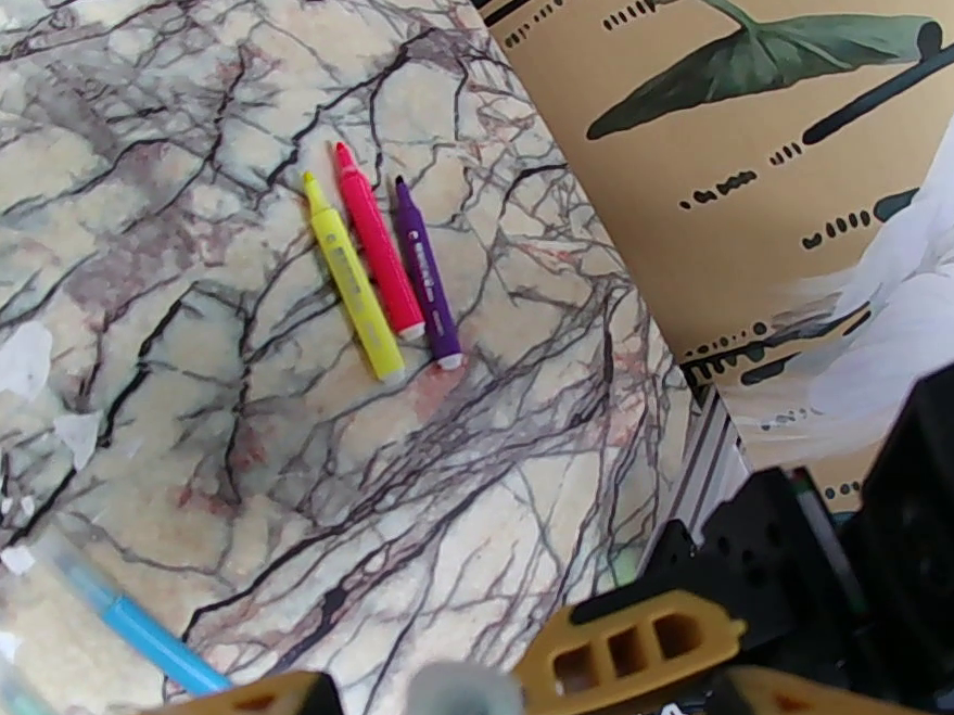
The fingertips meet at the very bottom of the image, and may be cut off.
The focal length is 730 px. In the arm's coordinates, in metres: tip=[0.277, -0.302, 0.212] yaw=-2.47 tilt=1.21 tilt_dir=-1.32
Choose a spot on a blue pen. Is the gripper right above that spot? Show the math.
Blue pen: pixel (125, 617)
Where the gripper would land: (484, 681)
Error right in the picture: about 0.011 m (measured in the arm's xy plane; from this camera angle, the point appears left of the landing spot)
Error up in the picture: about 0.024 m
Picture right, in the arm's axes = (cos(yaw), sin(yaw)) = (cos(-2.47), sin(-2.47)) = (-0.783, -0.622)
Picture up, in the arm's axes = (-sin(yaw), cos(yaw)) = (0.622, -0.783)
Move = error right * picture right + error up * picture up = 0.011 * (-0.783, -0.622) + 0.024 * (0.622, -0.783) = (0.006, -0.026) m
New position = tip + move = (0.277, -0.302) + (0.006, -0.026) = (0.283, -0.328) m
Distance to move = sqrt(0.006^2 + (-0.026)^2) = 0.027 m
Lined up (within 0.02 m)? 0.027 >= 0.02, so no
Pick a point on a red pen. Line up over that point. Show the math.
Red pen: pixel (404, 313)
Where the gripper would land: (484, 681)
Error right in the picture: about 0.133 m (measured in the arm's xy plane; from this camera angle, the point appears left of the landing spot)
Error up in the picture: about 0.214 m
Picture right, in the arm's axes = (cos(yaw), sin(yaw)) = (cos(-2.47), sin(-2.47)) = (-0.783, -0.622)
Picture up, in the arm's axes = (-sin(yaw), cos(yaw)) = (0.622, -0.783)
Move = error right * picture right + error up * picture up = 0.133 * (-0.783, -0.622) + 0.214 * (0.622, -0.783) = (0.029, -0.250) m
New position = tip + move = (0.277, -0.302) + (0.029, -0.250) = (0.306, -0.552) m
Distance to move = sqrt(0.029^2 + (-0.250)^2) = 0.252 m
Lined up before the move (within 0.02 m)? 0.252 >= 0.02, so no
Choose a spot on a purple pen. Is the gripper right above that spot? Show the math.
Purple pen: pixel (414, 243)
Where the gripper would land: (484, 681)
Error right in the picture: about 0.137 m (measured in the arm's xy plane; from this camera angle, the point appears left of the landing spot)
Error up in the picture: about 0.265 m
Picture right, in the arm's axes = (cos(yaw), sin(yaw)) = (cos(-2.47), sin(-2.47)) = (-0.783, -0.622)
Picture up, in the arm's axes = (-sin(yaw), cos(yaw)) = (0.622, -0.783)
Move = error right * picture right + error up * picture up = 0.137 * (-0.783, -0.622) + 0.265 * (0.622, -0.783) = (0.058, -0.293) m
New position = tip + move = (0.277, -0.302) + (0.058, -0.293) = (0.335, -0.595) m
Distance to move = sqrt(0.058^2 + (-0.293)^2) = 0.299 m
Lined up (within 0.02 m)? 0.299 >= 0.02, so no
